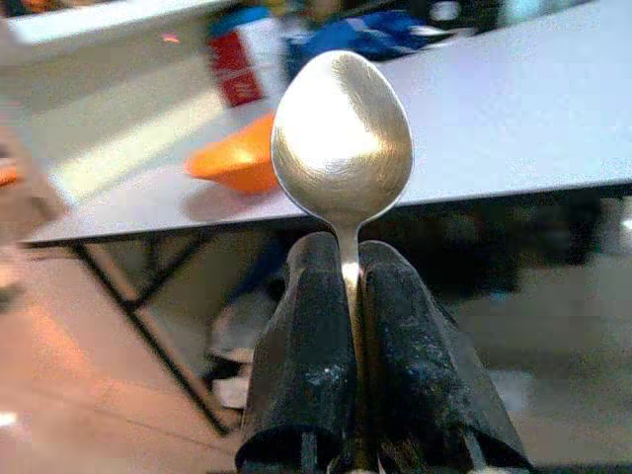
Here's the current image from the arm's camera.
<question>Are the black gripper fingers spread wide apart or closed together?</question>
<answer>Closed together</answer>
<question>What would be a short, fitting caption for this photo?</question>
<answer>A metal spoon held before a table</answer>
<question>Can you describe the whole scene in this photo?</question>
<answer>Two black gripper fingers hold a shiny metal spoon with its bowl pointing up. Behind it is a pale table with an orange object and other blurry items on it. More clutter sits in the shadows beneath the table.</answer>
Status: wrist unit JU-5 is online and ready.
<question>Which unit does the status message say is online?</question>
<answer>The unit that is online is JU-5.</answer>
<question>Let me know the depth of the surface at (378, 445). (in cm) No need to be exact. Leave out the unit.</question>
<answer>6</answer>
